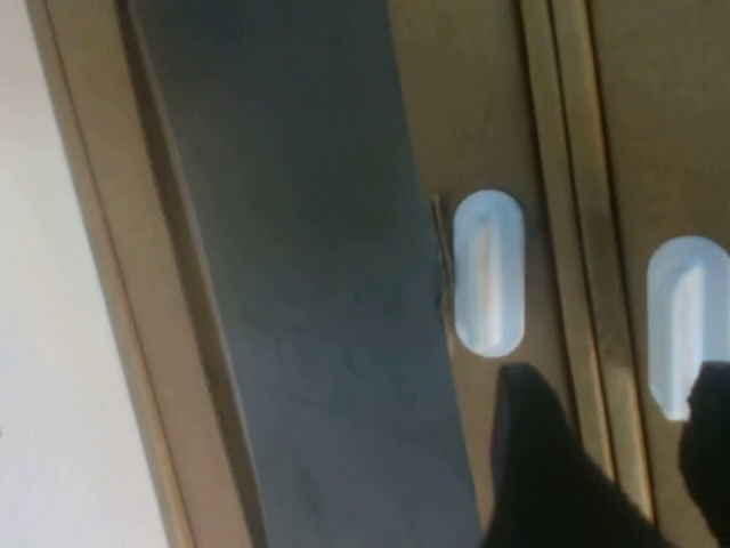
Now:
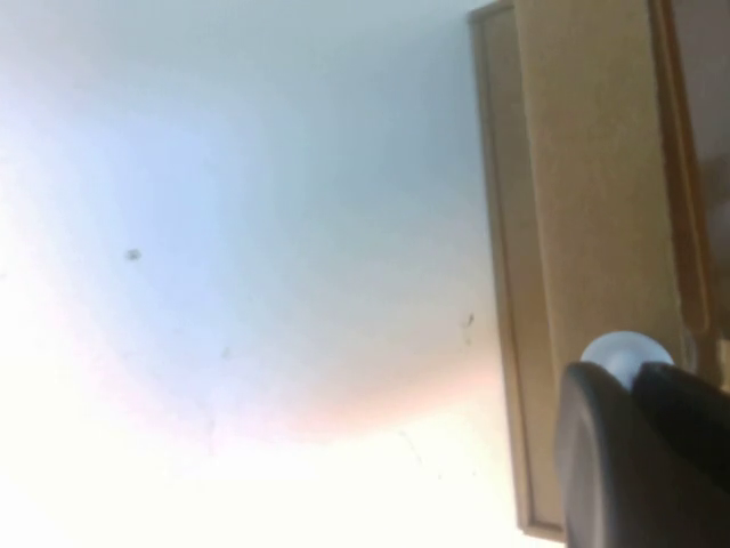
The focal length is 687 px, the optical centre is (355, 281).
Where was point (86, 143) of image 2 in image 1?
out of view
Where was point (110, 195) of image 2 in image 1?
out of view
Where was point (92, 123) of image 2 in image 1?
out of view
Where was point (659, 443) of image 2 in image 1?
on the gripper
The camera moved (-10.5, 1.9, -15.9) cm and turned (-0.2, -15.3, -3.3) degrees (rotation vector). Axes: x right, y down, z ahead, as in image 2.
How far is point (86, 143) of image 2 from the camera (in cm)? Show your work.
Same point in image 1: out of view, so can't triangulate
Estimated depth ≈ 20.9 cm
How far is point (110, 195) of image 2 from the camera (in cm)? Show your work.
Same point in image 1: out of view, so can't triangulate
Estimated depth ≈ 21.3 cm
